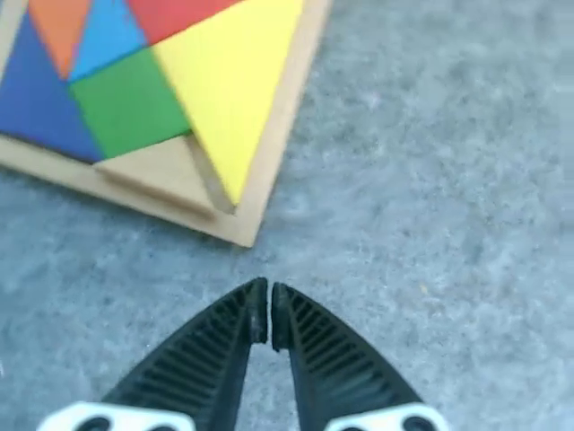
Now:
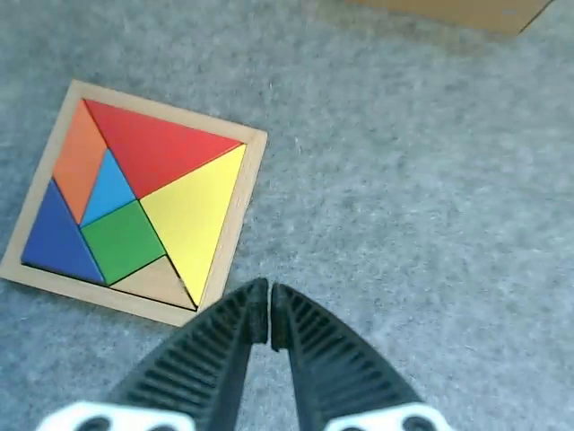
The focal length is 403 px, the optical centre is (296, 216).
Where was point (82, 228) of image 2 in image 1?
[72, 84]
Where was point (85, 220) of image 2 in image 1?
[75, 72]
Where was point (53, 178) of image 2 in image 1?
[28, 11]
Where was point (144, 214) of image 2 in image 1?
[160, 66]
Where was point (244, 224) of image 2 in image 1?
[304, 95]
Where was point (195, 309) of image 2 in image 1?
[230, 210]
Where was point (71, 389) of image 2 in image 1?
[61, 304]
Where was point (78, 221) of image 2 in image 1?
[65, 73]
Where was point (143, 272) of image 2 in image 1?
[158, 153]
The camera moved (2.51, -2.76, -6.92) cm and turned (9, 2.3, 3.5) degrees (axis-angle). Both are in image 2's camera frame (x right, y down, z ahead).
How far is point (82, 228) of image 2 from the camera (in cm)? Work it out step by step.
Match in image 1: (72, 84)
Lens distortion: small
With the camera's turn undone = (72, 84) rotated by (-9, -2.3, -3.5) degrees = (53, 163)
Disparity in y = 163 - 228 = -65 px
Pixels from centre = 163 - 216 = -53 px
Depth = (focal length * move down - pixels from centre * move ahead) / disparity = (403 * (-2.76) - (-53) * (-6.92)) / (-65) = (-1112.28 - 366.76) / (-65) = -1479.04 / (-65) = 22.8 cm
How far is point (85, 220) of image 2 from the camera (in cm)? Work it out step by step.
Match in image 1: (75, 72)
Lens distortion: small
With the camera's turn undone = (75, 72) rotated by (-9, -2.3, -3.5) degrees = (56, 151)
Disparity in y = 151 - 220 = -69 px
Pixels from centre = 151 - 216 = -65 px
Depth = (focal length * move down - pixels from centre * move ahead) / disparity = (403 * (-2.76) - (-65) * (-6.92)) / (-69) = (-1112.28 - 449.8) / (-69) = -1562.08 / (-69) = 22.6 cm
